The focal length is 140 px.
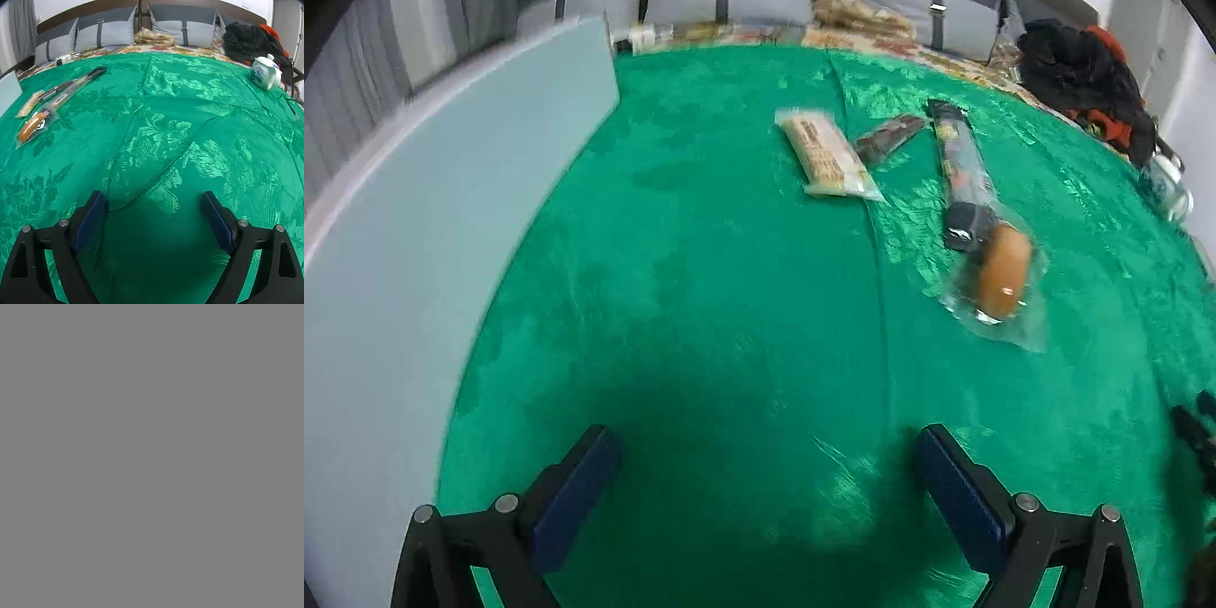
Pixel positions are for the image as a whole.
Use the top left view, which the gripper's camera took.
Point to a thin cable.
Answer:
[169, 165]

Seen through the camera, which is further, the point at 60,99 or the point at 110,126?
the point at 60,99

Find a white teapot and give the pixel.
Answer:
(264,74)

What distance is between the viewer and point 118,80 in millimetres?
270

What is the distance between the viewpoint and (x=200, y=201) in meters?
0.116

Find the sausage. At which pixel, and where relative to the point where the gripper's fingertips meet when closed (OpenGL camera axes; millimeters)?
(30, 127), offset (-190, 78, -37)

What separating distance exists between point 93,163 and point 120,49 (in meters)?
1.003

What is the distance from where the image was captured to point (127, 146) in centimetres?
15.4

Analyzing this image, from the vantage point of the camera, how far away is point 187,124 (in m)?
0.176

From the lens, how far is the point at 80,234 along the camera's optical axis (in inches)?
2.44

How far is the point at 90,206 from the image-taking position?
0.273ft

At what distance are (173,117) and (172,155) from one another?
0.062 metres

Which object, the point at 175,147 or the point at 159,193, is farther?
the point at 175,147

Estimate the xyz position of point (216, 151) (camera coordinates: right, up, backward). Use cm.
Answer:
(7.1, 0.1, -14.9)

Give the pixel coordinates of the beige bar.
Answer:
(29, 104)

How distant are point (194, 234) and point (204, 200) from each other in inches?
1.13

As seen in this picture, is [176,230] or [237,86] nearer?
[176,230]

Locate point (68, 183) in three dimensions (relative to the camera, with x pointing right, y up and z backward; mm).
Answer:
(-84, -32, -125)

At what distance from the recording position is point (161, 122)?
177 millimetres

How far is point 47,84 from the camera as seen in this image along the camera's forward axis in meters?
0.316

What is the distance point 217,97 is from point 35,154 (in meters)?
0.303
